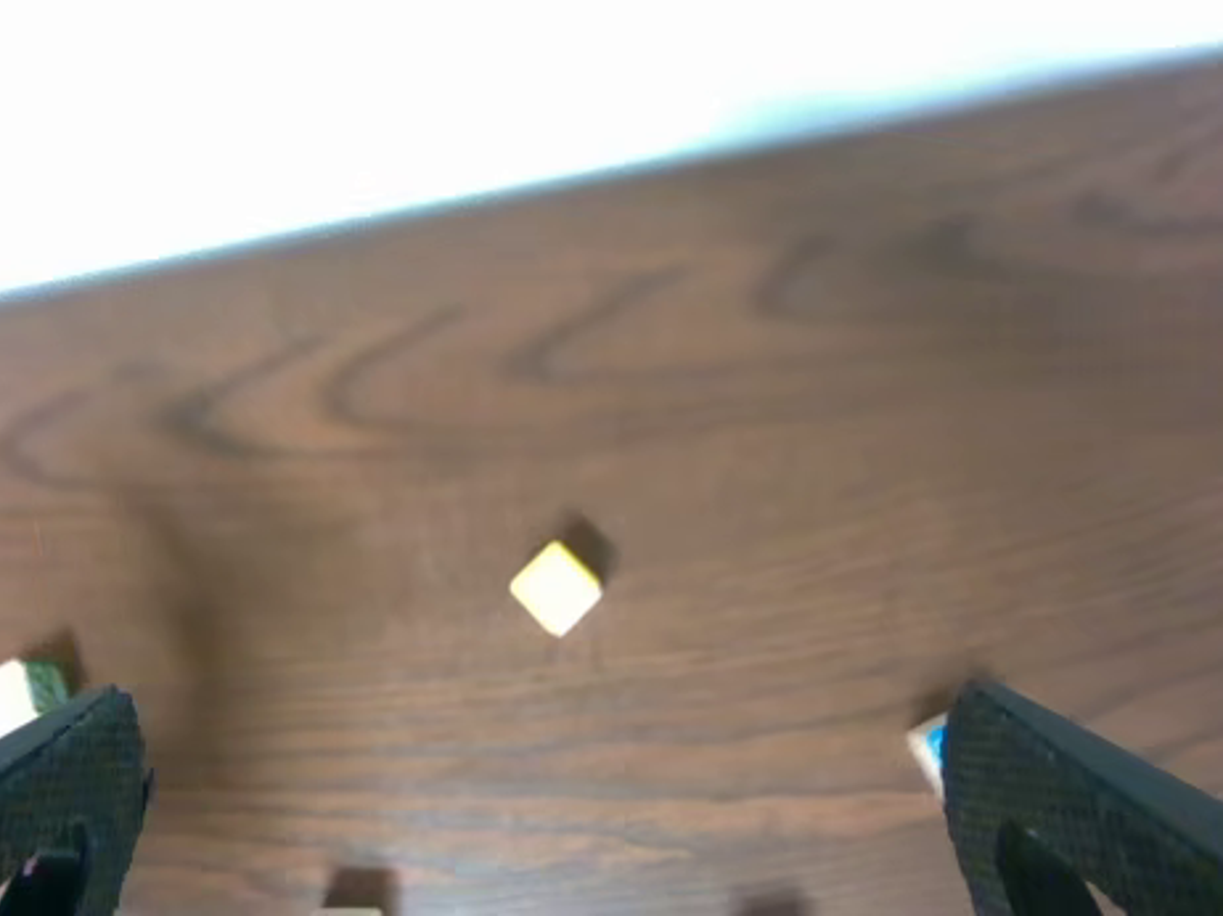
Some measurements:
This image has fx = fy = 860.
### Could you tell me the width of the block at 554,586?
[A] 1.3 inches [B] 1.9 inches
[A]

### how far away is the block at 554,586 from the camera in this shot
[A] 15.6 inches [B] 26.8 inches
[A]

